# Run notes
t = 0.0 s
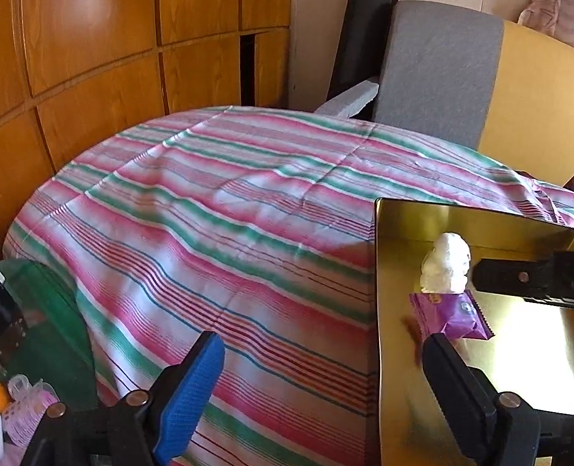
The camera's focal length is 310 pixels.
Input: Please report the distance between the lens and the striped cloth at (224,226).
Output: 355 millimetres
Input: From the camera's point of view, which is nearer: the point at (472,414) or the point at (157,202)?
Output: the point at (472,414)
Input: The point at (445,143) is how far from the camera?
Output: 491 millimetres
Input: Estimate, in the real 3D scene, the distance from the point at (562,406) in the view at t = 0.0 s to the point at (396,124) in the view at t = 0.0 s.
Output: 984 millimetres
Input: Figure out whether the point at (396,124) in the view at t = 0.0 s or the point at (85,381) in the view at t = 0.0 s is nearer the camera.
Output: the point at (85,381) in the view at t = 0.0 s
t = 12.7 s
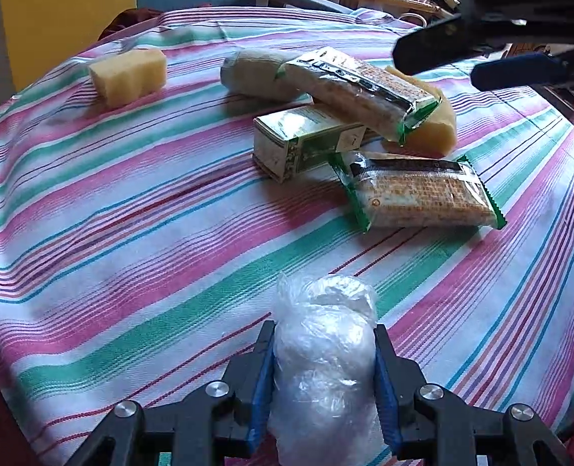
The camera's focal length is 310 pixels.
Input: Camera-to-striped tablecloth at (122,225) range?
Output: 154 millimetres
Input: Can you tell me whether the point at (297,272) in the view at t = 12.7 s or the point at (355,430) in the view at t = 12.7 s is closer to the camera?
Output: the point at (355,430) in the view at t = 12.7 s
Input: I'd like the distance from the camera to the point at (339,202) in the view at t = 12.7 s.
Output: 180 millimetres
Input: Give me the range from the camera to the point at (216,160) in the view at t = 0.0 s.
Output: 480 millimetres
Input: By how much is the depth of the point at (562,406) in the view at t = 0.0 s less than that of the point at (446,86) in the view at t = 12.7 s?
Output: 183 millimetres
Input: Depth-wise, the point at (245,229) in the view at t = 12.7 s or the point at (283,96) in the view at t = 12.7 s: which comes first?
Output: the point at (245,229) in the view at t = 12.7 s
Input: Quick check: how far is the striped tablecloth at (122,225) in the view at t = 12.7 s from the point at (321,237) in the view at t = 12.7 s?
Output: 110 millimetres
